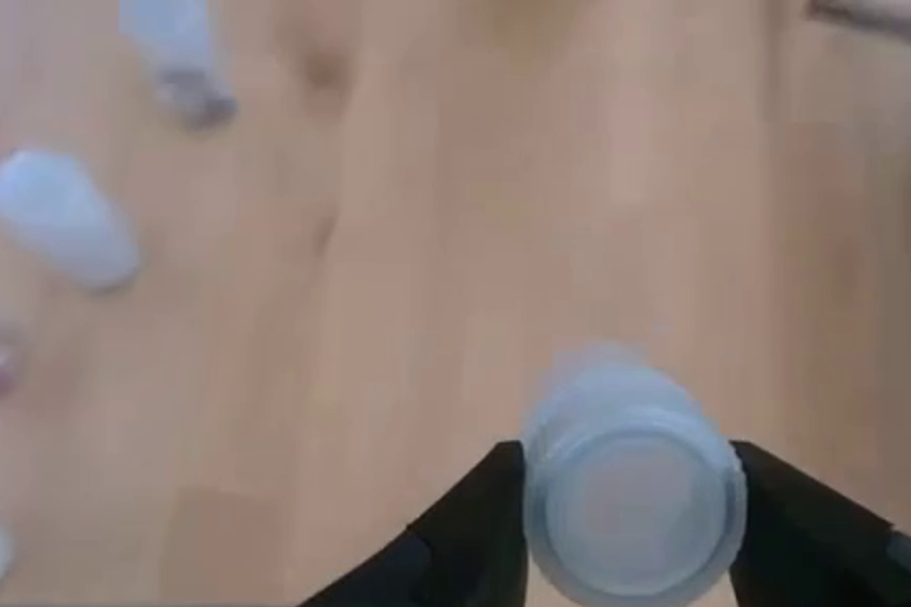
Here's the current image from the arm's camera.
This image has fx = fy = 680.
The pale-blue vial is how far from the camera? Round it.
approximately 0.09 meters

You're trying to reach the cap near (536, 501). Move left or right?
left

